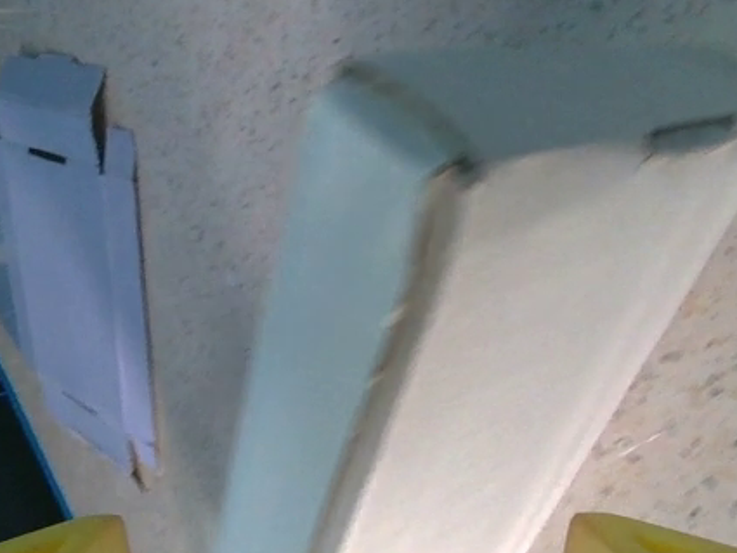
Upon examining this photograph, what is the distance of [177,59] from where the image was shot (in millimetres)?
347

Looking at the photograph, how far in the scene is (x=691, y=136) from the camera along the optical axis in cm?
12.3

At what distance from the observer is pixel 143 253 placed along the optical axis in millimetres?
423

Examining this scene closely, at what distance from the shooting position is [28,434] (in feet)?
2.44

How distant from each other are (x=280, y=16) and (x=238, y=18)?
0.03 m

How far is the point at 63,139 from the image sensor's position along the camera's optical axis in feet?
1.40

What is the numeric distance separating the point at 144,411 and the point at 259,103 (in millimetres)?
256

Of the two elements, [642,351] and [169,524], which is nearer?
[642,351]

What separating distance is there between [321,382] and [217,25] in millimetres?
260

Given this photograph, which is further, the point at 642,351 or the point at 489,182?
the point at 642,351

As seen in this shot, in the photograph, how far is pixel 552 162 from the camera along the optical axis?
91 millimetres

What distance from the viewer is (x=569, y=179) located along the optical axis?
0.319 ft

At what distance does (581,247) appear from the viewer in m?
0.11

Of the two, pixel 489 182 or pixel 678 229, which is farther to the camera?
pixel 678 229

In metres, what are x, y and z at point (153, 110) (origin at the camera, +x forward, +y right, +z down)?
(0.375, -0.120, -0.092)

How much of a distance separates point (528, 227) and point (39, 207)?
0.46m

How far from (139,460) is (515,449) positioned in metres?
0.42

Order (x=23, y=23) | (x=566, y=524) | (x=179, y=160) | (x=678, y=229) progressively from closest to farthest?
(x=678, y=229), (x=566, y=524), (x=179, y=160), (x=23, y=23)

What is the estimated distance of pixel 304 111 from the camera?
0.29 meters

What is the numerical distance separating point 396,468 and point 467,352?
0.02 meters

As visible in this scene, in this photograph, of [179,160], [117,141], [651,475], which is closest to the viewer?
[651,475]

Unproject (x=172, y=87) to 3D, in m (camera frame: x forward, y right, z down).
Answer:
(0.357, -0.104, -0.100)

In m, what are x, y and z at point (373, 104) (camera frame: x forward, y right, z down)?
(0.085, 0.001, -0.021)
